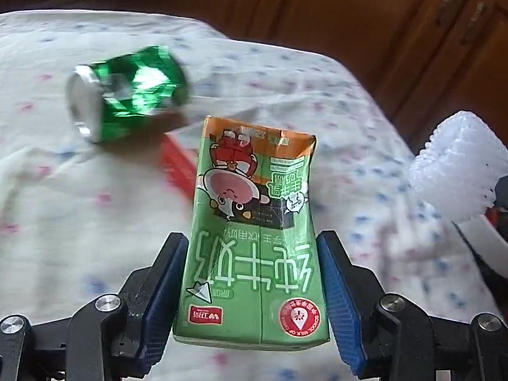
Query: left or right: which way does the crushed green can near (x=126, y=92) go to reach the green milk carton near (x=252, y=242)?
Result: right
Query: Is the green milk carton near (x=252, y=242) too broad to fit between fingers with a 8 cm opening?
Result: no
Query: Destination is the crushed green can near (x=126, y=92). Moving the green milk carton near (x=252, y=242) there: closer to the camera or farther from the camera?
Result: farther
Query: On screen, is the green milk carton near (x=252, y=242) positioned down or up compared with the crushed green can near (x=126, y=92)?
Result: down
